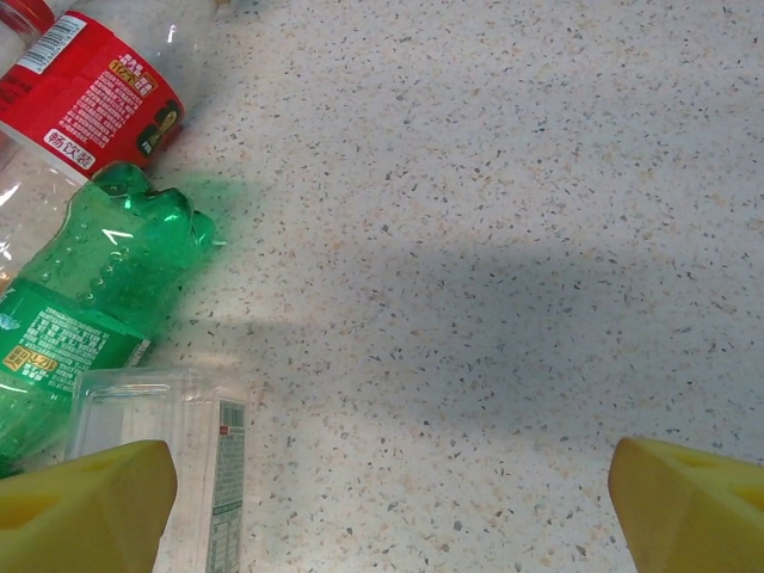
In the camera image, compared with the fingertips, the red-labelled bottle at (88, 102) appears higher.
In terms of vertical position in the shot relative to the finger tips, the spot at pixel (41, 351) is further up.
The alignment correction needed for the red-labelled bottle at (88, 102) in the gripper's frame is 5.5in left and 2.2in up.
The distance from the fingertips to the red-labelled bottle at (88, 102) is 8.8in.
